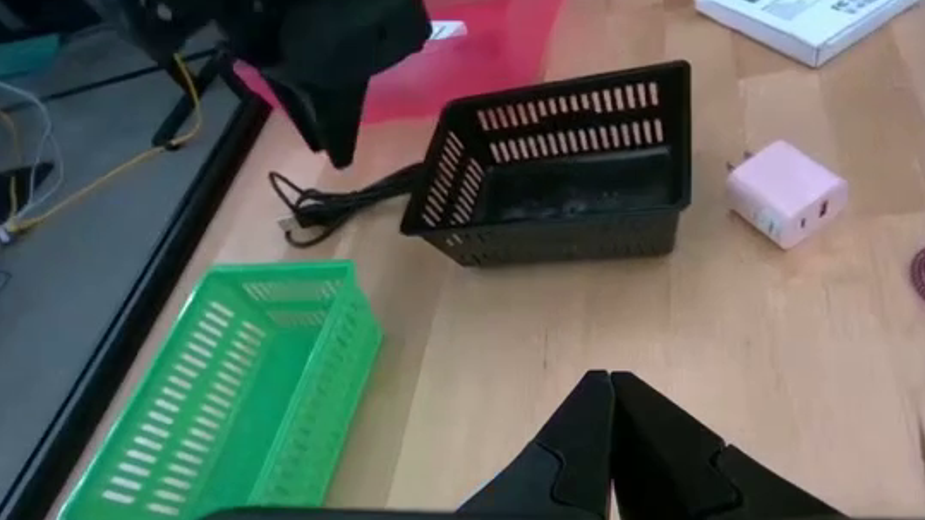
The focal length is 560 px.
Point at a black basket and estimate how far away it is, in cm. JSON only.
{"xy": [560, 157], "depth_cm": 36.7}
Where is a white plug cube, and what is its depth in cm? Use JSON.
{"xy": [788, 196], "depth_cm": 27.2}
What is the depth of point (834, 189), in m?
0.270
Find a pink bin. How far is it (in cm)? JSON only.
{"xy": [479, 62], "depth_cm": 39.6}
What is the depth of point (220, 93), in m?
2.646
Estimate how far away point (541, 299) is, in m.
0.315
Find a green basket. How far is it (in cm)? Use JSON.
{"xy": [229, 433], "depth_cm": 32.9}
